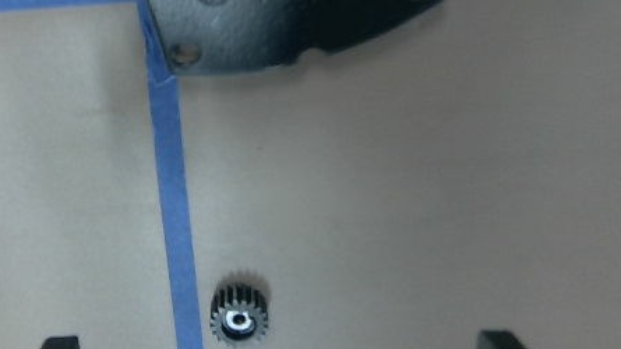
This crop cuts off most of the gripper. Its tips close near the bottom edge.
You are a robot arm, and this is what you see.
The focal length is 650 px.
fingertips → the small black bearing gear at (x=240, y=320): 9.9 cm
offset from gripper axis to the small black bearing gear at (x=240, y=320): left 0.6 cm; down 3.4 cm
